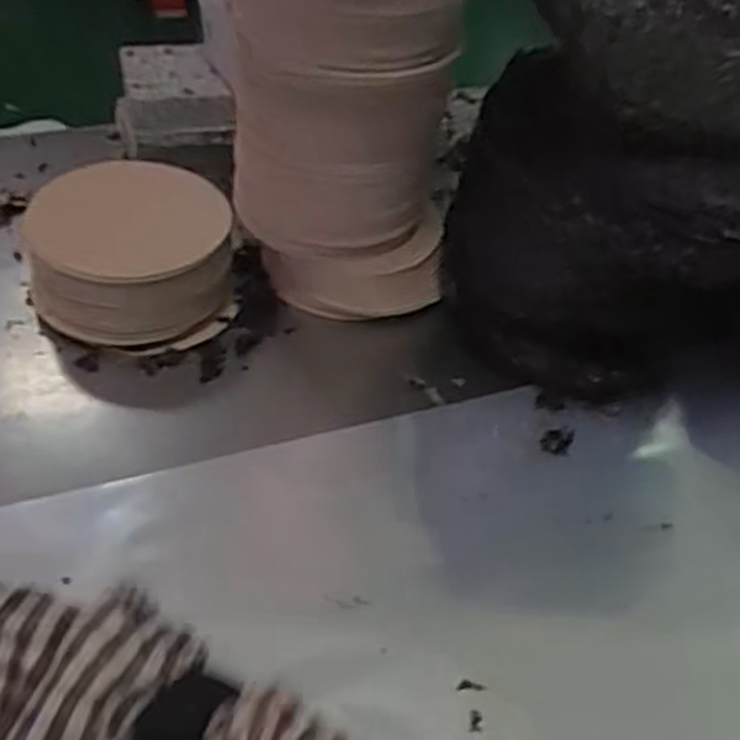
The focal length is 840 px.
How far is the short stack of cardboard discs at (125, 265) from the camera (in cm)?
70.5
